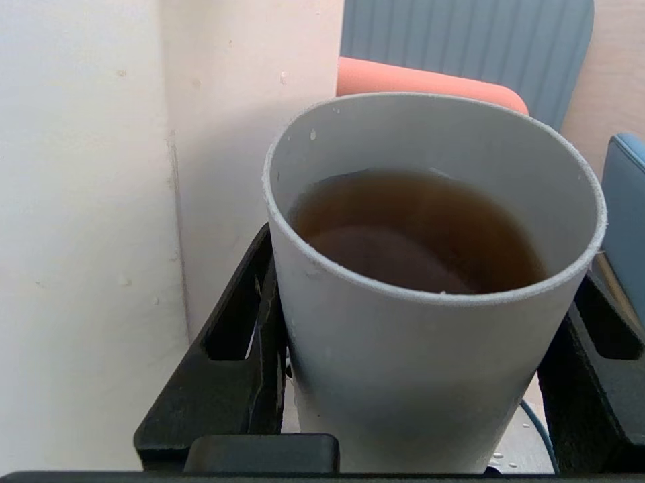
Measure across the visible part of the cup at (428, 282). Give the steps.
Actual size ≈ 5.0 cm
Endpoints: (278, 282), (579, 282)
Apparent size = 579 − 278 = 301 px
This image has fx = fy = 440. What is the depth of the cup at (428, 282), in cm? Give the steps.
Distance from the camera = focal length × actual size ÷ apparent size = 440 × 5.0 ÷ 301 = 7.3 cm
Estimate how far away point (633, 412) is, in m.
0.065
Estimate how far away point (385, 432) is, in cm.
8.4
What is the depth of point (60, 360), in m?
0.107
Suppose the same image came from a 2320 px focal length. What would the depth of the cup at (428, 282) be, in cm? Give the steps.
Distance from the camera = focal length × actual size ÷ apparent size = 2320 × 5.0 ÷ 301 = 38.5 cm
